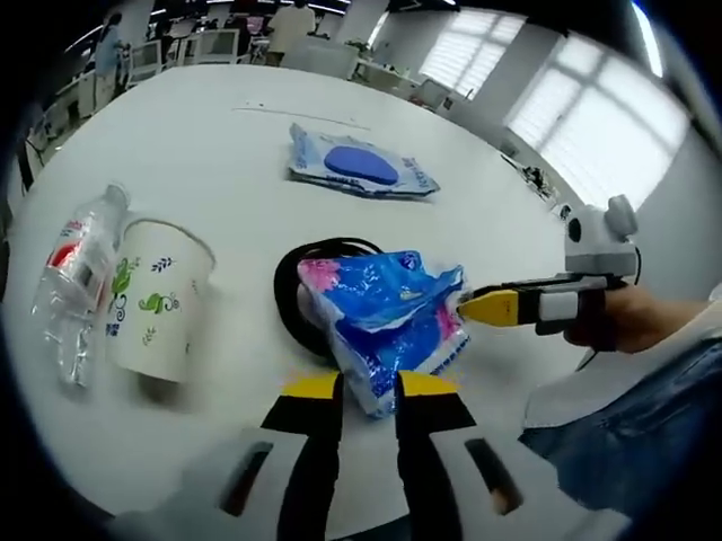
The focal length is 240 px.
the table near (203, 147) camera range - 22.8 centimeters.
distance from the table near (203, 147) to the blue pack near (384, 321) - 31.1 centimeters.
estimated depth of the spot at (249, 216) - 19.8 centimeters.
depth reading for the pouch near (359, 167) - 29.8 centimeters.
